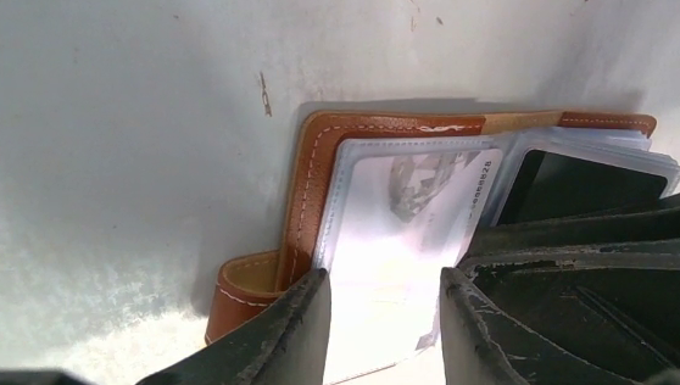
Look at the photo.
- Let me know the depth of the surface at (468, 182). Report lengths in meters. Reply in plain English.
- The distance from the camera to the surface at (468, 182) is 0.160 metres.
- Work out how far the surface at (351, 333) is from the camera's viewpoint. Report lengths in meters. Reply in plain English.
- From the lens, the surface at (351, 333) is about 0.176 metres away.
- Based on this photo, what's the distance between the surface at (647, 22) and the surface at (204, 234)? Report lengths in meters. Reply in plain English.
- Going straight from the surface at (647, 22) to the surface at (204, 234) covers 0.165 metres.
